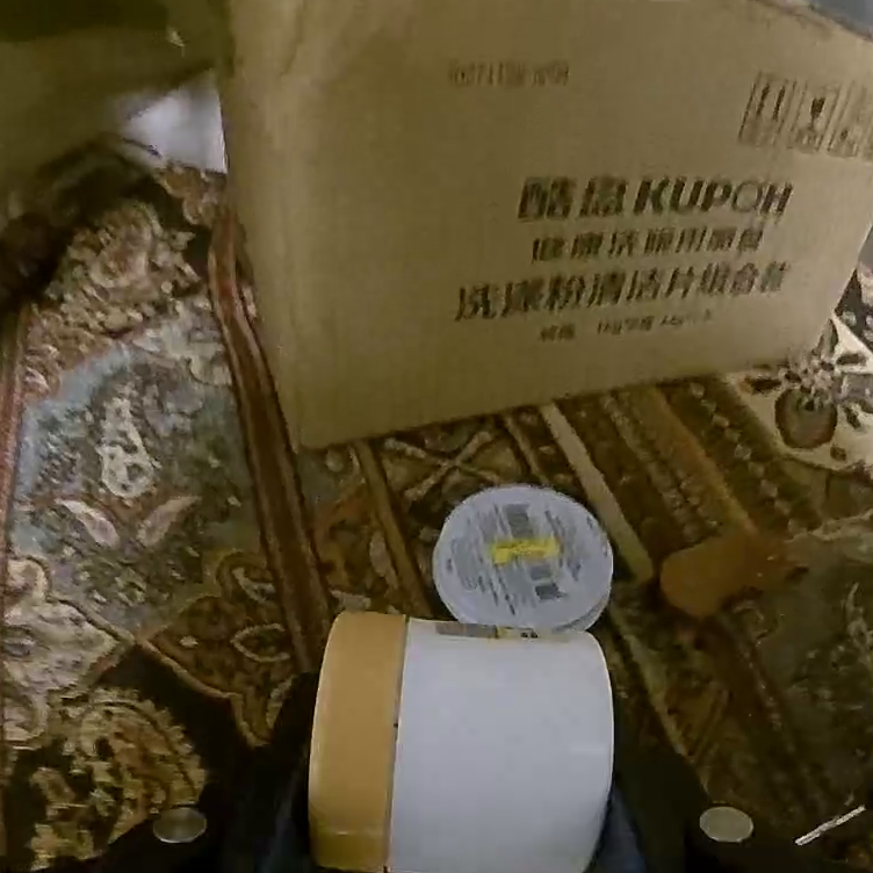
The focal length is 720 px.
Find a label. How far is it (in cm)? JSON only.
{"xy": [524, 562], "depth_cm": 19.0}
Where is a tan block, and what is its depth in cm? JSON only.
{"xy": [715, 571], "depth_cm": 20.3}
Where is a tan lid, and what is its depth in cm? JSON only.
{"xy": [354, 744], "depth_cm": 8.7}
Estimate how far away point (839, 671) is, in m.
0.19
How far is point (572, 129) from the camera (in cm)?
16.5
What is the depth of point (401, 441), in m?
0.24
